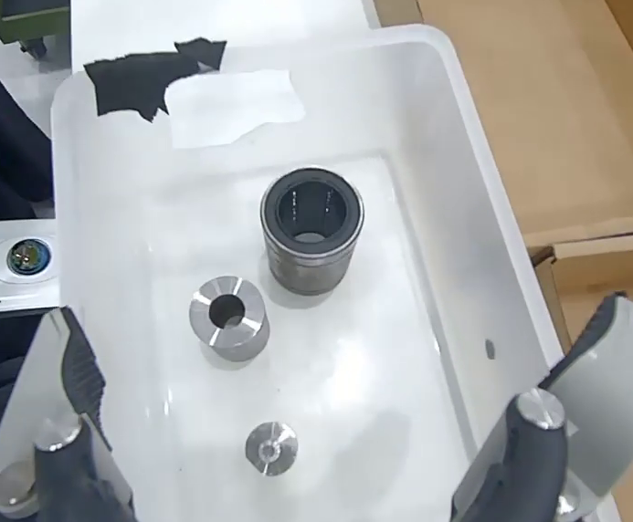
Prompt: From the camera, how far is the point at 129,110, in centimetres?
Response: 22.7

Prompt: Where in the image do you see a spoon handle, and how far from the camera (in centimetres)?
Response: Not in this picture.

Prompt: Which is the far one, the point at 536,314 or the small steel plug?
Response: small steel plug

